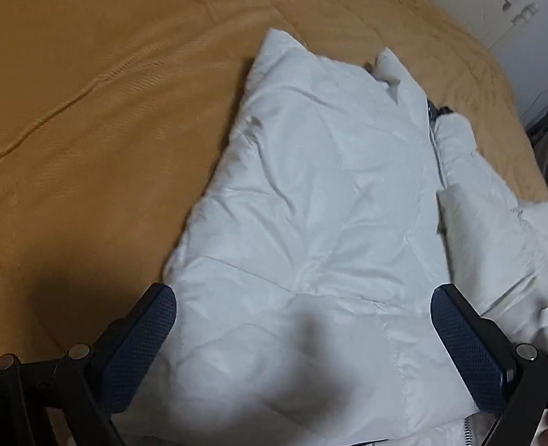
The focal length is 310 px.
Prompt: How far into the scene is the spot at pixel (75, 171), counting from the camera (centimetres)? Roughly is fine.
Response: 18

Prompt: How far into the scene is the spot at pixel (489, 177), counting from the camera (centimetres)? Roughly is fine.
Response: 41

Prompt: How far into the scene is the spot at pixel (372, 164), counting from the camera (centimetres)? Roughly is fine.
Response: 25

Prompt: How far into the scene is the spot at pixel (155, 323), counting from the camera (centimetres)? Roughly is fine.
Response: 10

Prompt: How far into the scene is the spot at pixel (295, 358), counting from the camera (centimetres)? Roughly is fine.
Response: 16

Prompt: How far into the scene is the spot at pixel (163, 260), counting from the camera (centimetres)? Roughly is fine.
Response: 19

